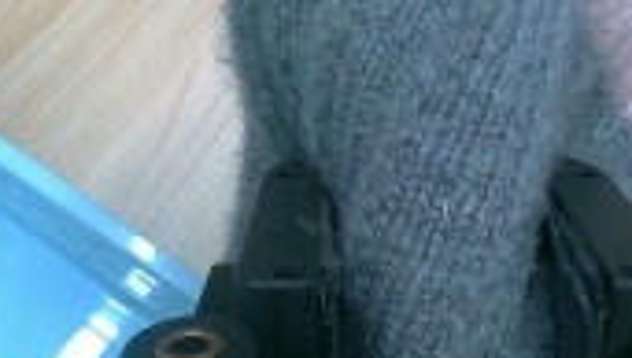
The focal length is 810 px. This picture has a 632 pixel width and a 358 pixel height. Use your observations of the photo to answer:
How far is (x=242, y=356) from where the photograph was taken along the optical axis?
0.071 metres

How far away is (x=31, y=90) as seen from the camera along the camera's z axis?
0.299 meters

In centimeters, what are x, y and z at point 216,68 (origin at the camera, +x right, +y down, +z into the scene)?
(-3.5, -4.0, 29.7)

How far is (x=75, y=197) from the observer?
201 mm

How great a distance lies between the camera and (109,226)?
0.649ft

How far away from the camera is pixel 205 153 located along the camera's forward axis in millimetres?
284

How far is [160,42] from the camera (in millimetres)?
304

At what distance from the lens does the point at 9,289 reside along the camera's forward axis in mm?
270

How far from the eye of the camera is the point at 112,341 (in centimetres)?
26.1

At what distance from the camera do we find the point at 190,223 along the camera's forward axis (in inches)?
10.77

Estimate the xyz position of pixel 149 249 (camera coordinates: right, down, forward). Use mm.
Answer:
(-39, 17, 193)
